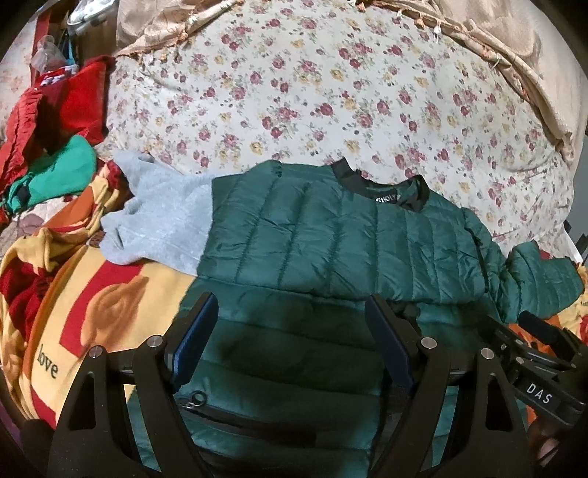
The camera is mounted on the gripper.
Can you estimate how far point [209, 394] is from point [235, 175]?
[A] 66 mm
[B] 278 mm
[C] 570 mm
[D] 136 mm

B

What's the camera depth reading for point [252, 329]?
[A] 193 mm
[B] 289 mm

A

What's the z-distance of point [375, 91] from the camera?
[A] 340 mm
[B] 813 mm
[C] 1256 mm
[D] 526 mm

A

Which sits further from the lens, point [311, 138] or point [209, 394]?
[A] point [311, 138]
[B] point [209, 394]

A

